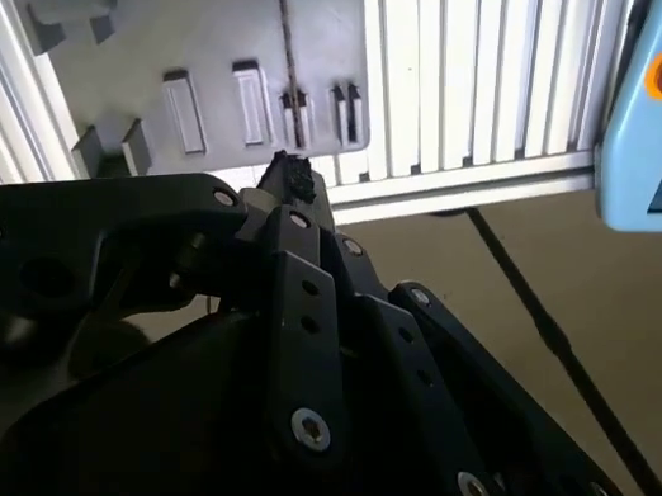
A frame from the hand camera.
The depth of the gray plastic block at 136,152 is 33 centimeters.
